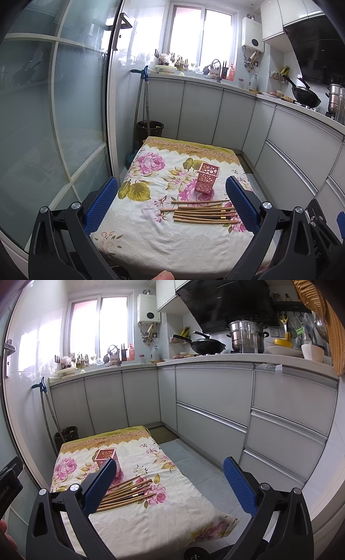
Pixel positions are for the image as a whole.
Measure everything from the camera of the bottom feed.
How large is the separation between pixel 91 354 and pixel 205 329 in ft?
5.138

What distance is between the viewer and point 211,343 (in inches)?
36.66

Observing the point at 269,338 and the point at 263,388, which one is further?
the point at 269,338

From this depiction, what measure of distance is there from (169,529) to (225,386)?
0.707 metres

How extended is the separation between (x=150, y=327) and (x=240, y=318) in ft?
4.203

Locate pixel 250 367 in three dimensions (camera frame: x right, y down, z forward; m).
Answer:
(0.374, -0.263, 0.505)

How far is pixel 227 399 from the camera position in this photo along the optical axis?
0.689 meters

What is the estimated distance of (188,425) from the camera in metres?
1.119

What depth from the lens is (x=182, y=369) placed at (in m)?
0.993

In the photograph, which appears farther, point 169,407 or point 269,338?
point 169,407

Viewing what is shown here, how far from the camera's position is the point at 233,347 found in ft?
2.495

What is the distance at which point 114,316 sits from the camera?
143.3 centimetres

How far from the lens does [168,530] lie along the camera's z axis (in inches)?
10.58

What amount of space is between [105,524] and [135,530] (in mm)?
96

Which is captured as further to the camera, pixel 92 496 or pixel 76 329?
pixel 76 329

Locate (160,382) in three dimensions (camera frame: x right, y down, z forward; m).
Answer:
(-0.100, -0.437, 1.391)

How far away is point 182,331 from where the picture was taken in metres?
1.496

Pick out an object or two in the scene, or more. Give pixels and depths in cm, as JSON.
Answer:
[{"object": "tiled floor", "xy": [194, 465], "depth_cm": 97.8}]
